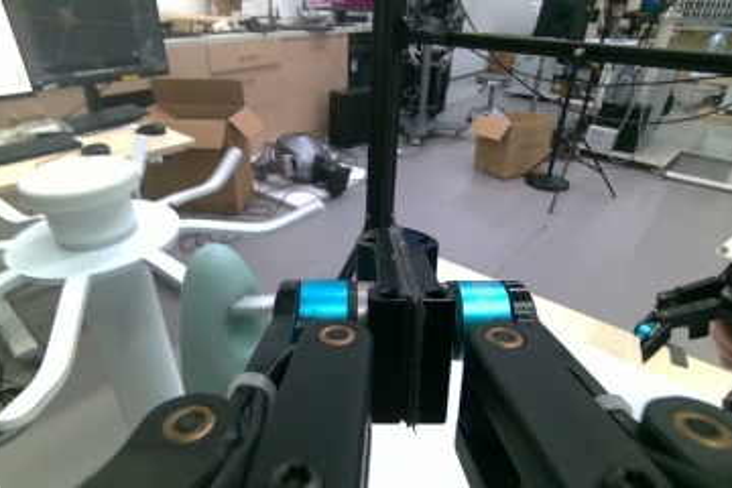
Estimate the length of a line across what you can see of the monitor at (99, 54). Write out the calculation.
True size: about 49.2 cm
Edge pixels: (23, 54), (165, 54)
Size in pixels = 165 - 23 = 142 px
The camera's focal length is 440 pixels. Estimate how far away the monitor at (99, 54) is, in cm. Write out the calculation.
Distance = focal length * true size / size in pixels = 440 * 49.2 / 142 = 152.5 cm
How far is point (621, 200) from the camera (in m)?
2.748
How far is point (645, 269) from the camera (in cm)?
205.8
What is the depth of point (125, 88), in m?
2.287
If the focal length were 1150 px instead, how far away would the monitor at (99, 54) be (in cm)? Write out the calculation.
Distance = focal length * true size / size in pixels = 1150 * 49.2 / 142 = 398.5 cm
